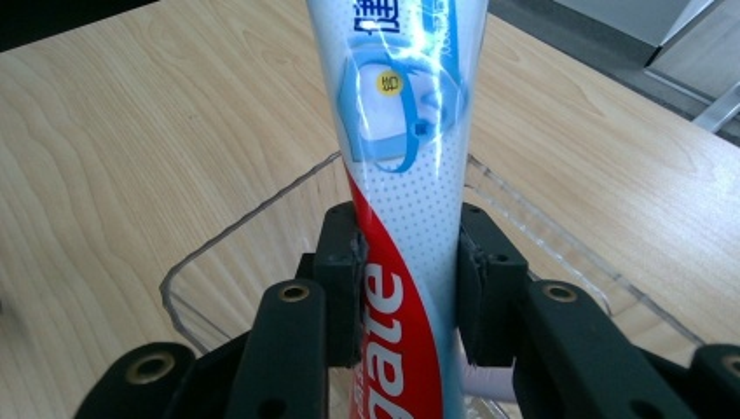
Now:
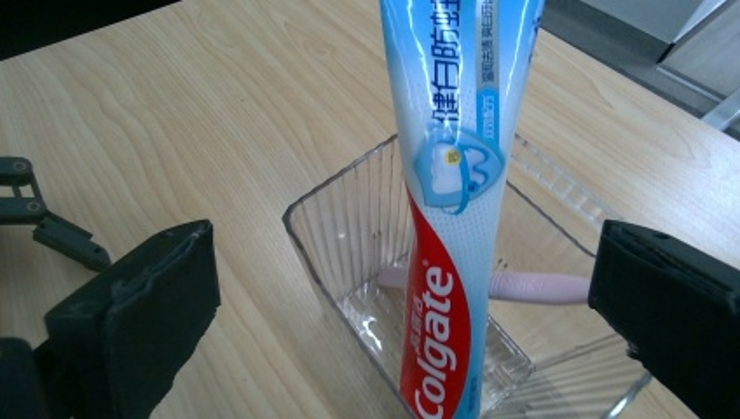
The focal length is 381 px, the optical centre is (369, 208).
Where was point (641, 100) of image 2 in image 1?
[633, 106]
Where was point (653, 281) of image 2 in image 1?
on the gripper
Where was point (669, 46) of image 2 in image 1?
[656, 49]
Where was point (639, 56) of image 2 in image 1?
[627, 60]
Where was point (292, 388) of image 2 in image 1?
out of view
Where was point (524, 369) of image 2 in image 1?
out of view
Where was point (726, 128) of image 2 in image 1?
[718, 130]
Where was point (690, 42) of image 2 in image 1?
[676, 45]
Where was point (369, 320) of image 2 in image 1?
hidden
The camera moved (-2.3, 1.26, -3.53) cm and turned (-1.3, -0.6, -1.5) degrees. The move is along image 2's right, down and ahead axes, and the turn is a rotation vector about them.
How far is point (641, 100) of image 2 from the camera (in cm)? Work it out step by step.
Same point in image 1: (633, 106)
Lens distortion: small
With the camera's turn undone = (633, 106) rotated by (1.3, 0.6, 1.5) degrees = (643, 103)
Parallax in y = 103 - 100 = 3 px, too small to triangulate
Estimated depth ≈ 32.6 cm
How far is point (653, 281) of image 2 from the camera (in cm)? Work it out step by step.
Same point in image 1: it moves with the camera, so can't triangulate
Estimated depth ≈ 7.2 cm
